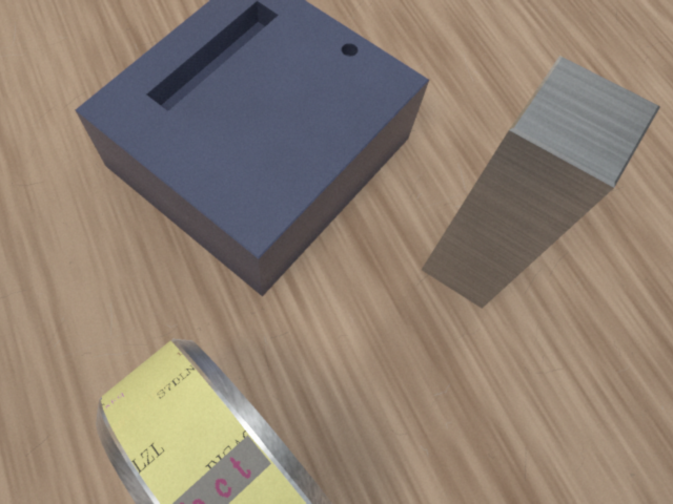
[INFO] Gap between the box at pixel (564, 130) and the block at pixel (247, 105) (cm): 4.1 cm
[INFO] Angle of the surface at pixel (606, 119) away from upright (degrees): 90°
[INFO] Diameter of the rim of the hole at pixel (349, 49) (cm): 0.7 cm
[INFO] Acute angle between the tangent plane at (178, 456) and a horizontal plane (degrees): 11°
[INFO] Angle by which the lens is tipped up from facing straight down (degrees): 23°
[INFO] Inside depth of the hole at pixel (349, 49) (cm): 0.7 cm
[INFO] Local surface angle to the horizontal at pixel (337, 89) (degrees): 0°
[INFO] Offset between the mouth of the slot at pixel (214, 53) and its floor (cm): 1.2 cm
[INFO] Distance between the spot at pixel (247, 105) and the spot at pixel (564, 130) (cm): 11.9 cm
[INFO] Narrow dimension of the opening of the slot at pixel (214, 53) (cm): 1.2 cm
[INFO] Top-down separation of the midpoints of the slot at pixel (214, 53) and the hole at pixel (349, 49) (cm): 5.6 cm
